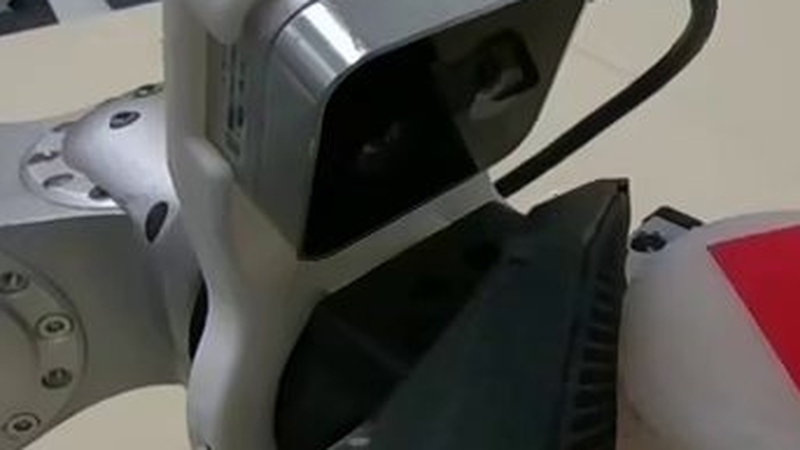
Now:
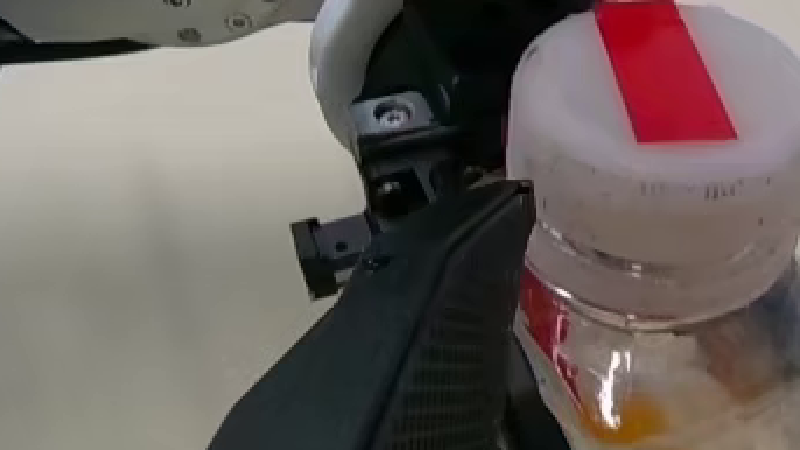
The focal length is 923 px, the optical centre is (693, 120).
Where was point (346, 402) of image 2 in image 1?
on the gripper
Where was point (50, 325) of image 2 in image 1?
out of view
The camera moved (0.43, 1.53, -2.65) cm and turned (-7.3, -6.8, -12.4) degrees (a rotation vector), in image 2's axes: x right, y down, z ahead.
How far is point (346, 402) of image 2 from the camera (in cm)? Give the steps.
In image 1: it moves with the camera, so can't triangulate
Estimated depth ≈ 6.2 cm
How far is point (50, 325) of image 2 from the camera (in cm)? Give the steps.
In image 1: out of view, so can't triangulate
Estimated depth ≈ 27.0 cm
